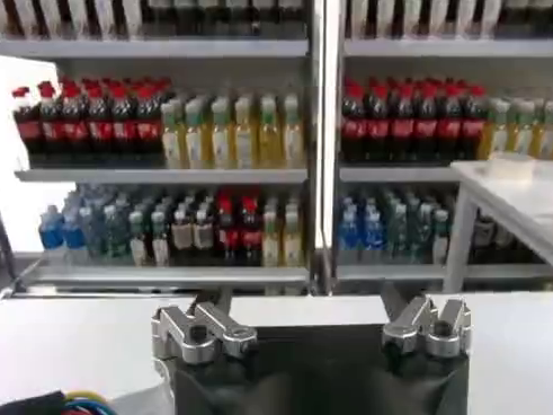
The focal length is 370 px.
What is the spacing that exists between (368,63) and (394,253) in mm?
667

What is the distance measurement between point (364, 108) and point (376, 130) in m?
0.07

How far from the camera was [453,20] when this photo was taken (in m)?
1.02

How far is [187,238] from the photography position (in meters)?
1.22

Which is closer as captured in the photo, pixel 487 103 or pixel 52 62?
pixel 487 103

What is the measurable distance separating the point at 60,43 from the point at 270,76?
2.178 ft

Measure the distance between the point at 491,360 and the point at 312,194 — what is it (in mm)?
766

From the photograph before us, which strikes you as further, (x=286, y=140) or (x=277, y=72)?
(x=277, y=72)

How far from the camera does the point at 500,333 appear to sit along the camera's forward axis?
1.136 feet

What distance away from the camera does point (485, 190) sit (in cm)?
75.9

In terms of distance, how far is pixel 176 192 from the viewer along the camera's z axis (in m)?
1.41

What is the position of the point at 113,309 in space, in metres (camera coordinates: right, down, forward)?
(-0.172, 0.107, 0.400)

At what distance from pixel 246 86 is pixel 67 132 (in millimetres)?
617

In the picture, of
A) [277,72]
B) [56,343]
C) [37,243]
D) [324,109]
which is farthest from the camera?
[37,243]

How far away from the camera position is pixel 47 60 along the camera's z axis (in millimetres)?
1370

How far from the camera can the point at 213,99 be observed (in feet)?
3.98

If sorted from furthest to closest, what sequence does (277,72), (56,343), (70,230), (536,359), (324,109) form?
(277,72) > (70,230) > (324,109) > (56,343) > (536,359)

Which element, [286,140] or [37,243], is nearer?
[286,140]

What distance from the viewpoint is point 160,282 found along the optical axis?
3.892 ft

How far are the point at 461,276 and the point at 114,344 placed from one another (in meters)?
0.95

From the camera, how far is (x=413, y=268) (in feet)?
3.89

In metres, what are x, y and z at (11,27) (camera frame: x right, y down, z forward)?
(-0.738, -0.501, 1.091)

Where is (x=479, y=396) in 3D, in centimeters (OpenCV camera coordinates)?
(16.0, 14.9, 28.0)
